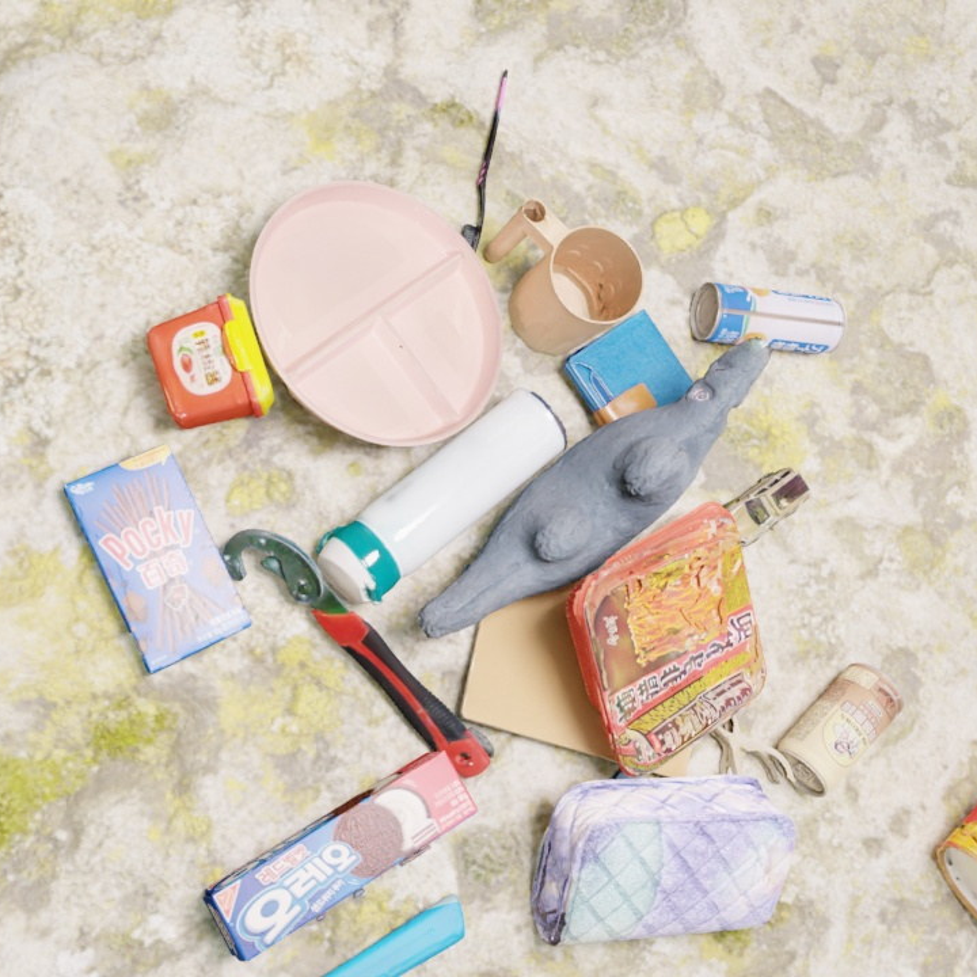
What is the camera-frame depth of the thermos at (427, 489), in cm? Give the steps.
Edge pixels: (330, 586), (550, 408)
Physical size across the line of sight ≈ 22.9 cm
Apparent size = sqrt((550 - 330)^2 + (586 - 408)^2) = 283 px
Focal length ≈ 1250 px
Depth = focal length * physical size / apparent size = 1250 * 22.9 / 283 = 101.1 cm
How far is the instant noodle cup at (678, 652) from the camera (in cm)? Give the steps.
Edge pixels: (631, 543), (708, 730)
Physical size across the line of sight ≈ 16.2 cm
Apparent size = sqrt((708 - 631)^2 + (730 - 543)^2) = 202 px
Depth = focal length * physical size / apparent size = 1250 * 16.2 / 202 = 100.2 cm
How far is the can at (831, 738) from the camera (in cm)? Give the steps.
Edge pixels: (887, 678), (793, 782)
Physical size across the line of sight ≈ 12.2 cm
Apparent size = sqrt((887 - 793)^2 + (782 - 678)^2) = 140 px
Depth = focal length * physical size / apparent size = 1250 * 12.2 / 140 = 108.9 cm
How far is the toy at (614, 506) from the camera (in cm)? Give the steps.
Edge pixels: (420, 629), (769, 355)
Physical size across the line of sight ≈ 35.7 cm
Apparent size = sqrt((769 - 420)^2 + (629 - 355)^2) = 444 px
Depth = focal length * physical size / apparent size = 1250 * 35.7 / 444 = 100.5 cm
